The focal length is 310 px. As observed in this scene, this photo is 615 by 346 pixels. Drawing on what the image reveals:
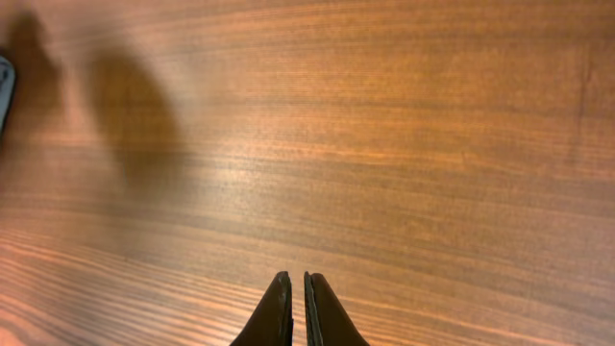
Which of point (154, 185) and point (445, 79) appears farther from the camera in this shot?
point (154, 185)

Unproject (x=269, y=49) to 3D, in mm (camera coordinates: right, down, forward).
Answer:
(-35, -124, 314)

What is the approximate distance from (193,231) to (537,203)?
12.08 inches

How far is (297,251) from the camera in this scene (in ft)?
0.94

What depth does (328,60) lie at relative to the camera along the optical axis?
0.964ft

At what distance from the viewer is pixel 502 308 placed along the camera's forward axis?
0.23 m

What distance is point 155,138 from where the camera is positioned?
0.35 metres

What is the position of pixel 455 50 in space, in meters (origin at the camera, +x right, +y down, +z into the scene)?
(0.127, -0.102, 0.260)

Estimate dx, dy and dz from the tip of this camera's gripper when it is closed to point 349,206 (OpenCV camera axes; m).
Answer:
(0.040, -0.005, 0.181)

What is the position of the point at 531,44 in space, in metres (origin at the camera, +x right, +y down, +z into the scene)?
(0.179, -0.100, 0.243)

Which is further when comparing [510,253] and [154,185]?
[154,185]

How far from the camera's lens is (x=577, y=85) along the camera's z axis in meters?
0.23

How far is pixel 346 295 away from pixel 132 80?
0.34 meters

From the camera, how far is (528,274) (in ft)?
0.76

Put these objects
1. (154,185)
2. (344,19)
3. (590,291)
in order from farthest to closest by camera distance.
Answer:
(154,185), (344,19), (590,291)

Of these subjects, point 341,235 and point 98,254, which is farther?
point 98,254

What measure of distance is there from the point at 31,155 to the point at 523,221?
22.05 inches

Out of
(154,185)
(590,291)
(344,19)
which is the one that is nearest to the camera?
(590,291)

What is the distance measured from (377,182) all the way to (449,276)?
0.309 feet

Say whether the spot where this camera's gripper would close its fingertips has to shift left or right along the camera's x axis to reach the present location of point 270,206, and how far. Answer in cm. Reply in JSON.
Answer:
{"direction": "left", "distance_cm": 3.2}

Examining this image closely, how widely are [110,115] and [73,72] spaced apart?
9.3cm

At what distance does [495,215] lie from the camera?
241 mm

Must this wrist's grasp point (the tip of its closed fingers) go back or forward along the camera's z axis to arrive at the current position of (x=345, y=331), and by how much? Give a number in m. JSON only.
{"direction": "back", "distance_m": 0.036}

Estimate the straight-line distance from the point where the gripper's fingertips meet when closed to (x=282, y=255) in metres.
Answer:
0.20

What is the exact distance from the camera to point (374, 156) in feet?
0.90

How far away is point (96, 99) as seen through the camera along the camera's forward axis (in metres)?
0.38

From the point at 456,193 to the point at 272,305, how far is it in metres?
0.22
